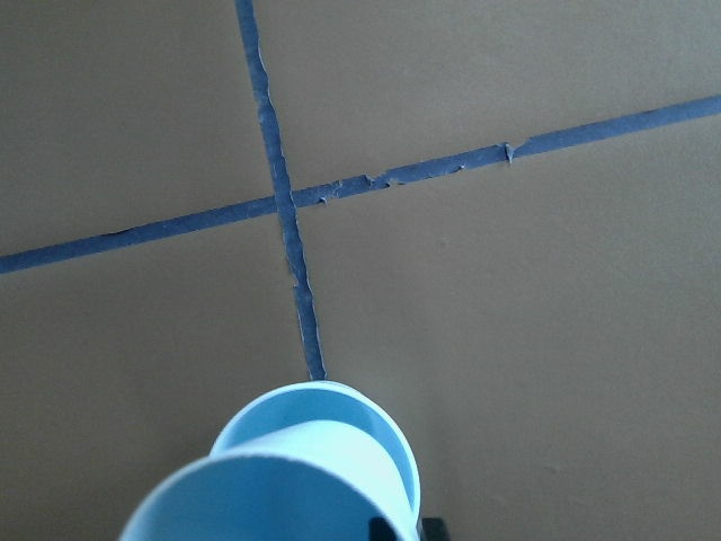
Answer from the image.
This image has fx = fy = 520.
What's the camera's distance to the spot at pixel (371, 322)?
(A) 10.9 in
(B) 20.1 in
A
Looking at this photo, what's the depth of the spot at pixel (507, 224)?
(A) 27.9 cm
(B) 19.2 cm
A
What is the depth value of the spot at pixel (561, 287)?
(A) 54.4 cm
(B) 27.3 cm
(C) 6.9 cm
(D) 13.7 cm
B
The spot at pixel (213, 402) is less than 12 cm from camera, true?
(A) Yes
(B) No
B
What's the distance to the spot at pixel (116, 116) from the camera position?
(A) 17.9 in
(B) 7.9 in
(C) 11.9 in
C
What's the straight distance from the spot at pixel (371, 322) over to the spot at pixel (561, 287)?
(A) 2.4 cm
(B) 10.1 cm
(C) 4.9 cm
B
